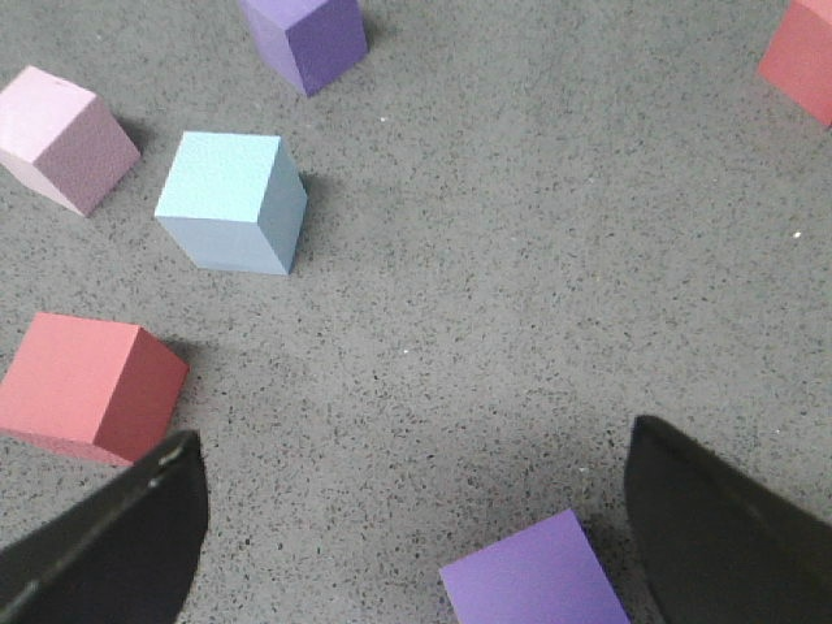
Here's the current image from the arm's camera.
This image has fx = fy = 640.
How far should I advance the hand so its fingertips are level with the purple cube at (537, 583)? ~10.1 cm
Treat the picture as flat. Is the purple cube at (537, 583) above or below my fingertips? below
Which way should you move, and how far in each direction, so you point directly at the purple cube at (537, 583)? right by 4.6 cm, then down by 12.4 cm
